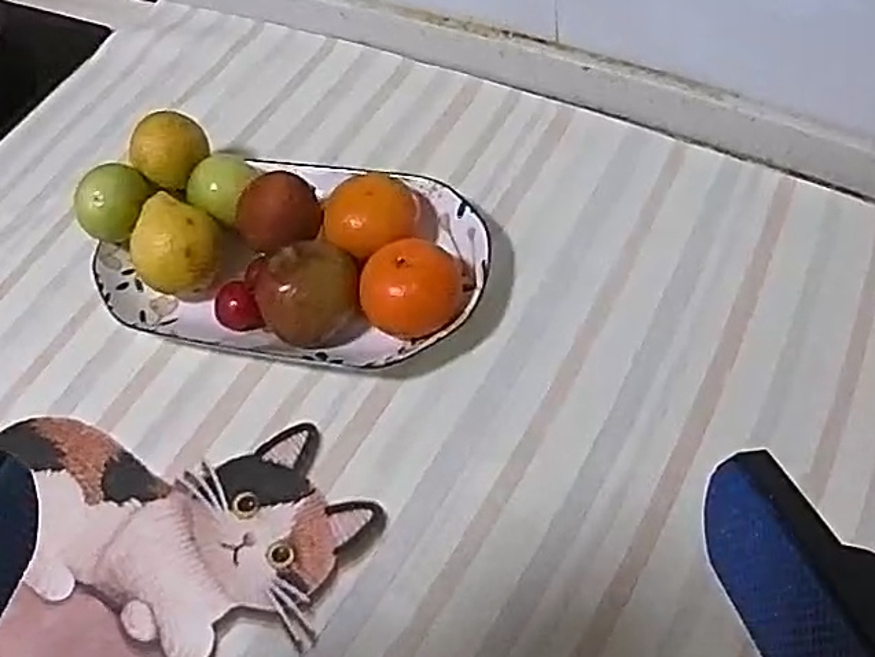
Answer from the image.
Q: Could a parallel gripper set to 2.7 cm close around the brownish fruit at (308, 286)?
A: no
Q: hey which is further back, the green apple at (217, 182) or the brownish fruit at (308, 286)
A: green apple
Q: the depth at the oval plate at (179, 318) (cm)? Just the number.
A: 55.0
